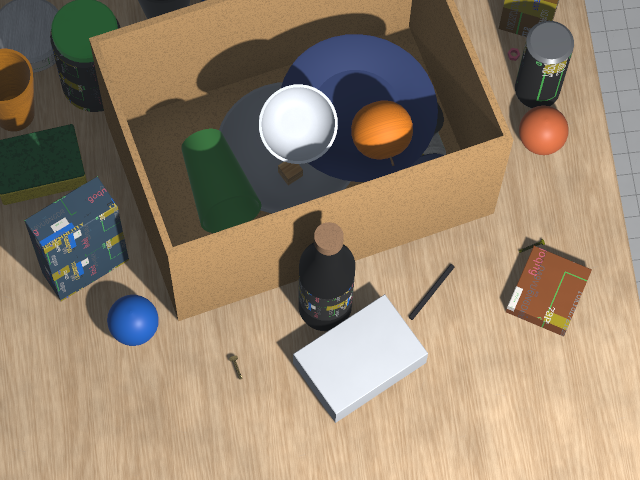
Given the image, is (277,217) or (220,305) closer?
(277,217)

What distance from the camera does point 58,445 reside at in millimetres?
2291

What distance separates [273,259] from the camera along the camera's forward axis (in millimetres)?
2261

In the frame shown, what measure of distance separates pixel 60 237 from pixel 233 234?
0.616 ft

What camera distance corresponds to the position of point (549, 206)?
2394mm

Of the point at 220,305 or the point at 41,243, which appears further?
the point at 220,305

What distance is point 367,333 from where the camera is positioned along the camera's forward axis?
2299 millimetres

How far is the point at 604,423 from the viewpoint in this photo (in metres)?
2.308

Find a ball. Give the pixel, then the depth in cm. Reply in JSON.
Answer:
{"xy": [132, 320], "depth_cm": 228.3}

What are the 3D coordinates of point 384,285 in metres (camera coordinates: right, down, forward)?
(0.073, 0.051, 2.359)

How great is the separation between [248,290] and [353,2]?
0.344m

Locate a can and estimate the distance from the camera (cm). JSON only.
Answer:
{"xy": [544, 64], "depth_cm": 231.5}

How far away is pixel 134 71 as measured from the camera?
231.1 cm

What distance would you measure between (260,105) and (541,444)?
19.76 inches

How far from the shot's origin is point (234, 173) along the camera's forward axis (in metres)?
2.294

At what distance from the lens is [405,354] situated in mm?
2292

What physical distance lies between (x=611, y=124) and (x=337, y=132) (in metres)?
1.149

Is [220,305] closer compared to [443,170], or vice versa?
[443,170]

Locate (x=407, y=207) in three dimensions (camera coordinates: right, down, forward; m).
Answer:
(0.095, -0.035, 2.261)
